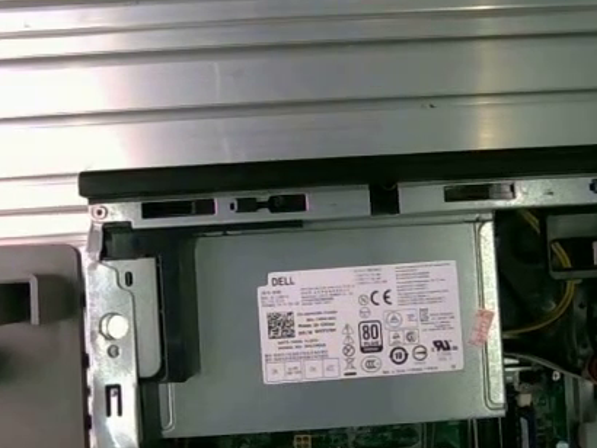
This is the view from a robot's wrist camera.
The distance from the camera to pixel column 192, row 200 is 21.3 cm.
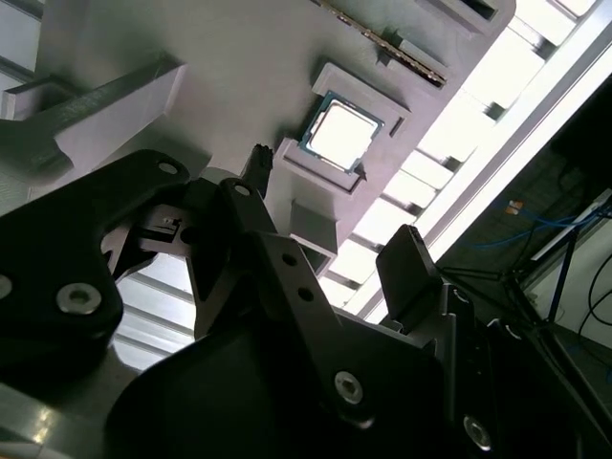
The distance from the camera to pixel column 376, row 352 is 8.3 cm.
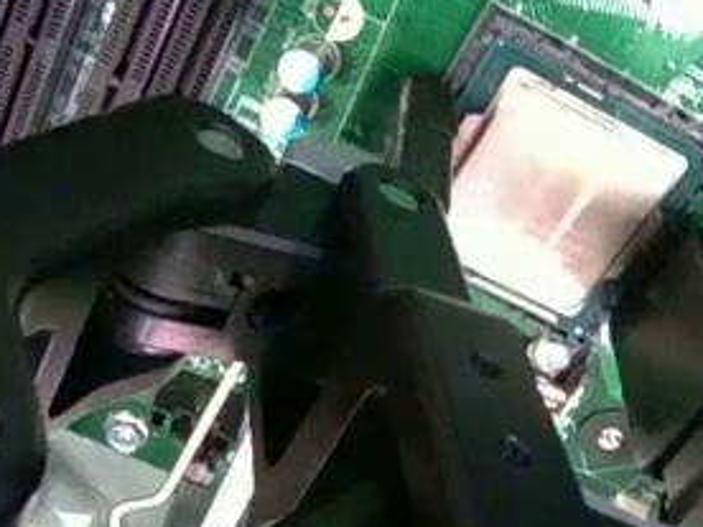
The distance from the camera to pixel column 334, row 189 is 12.0 cm.
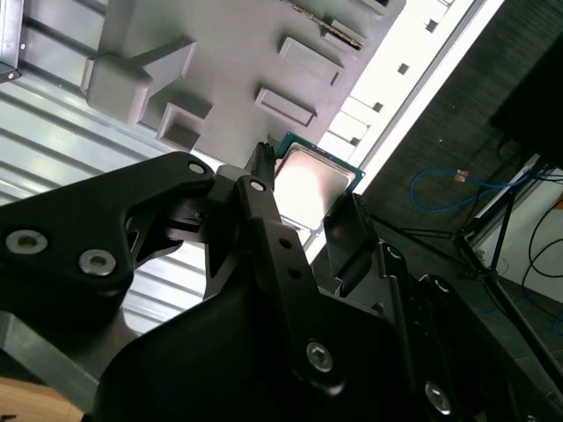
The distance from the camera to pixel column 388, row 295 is 9.5 cm.
